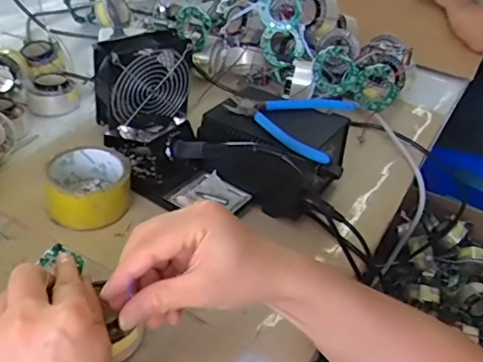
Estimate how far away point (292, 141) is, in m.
0.571
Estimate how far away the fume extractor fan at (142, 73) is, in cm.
67.3
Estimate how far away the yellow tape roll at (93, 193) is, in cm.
55.1
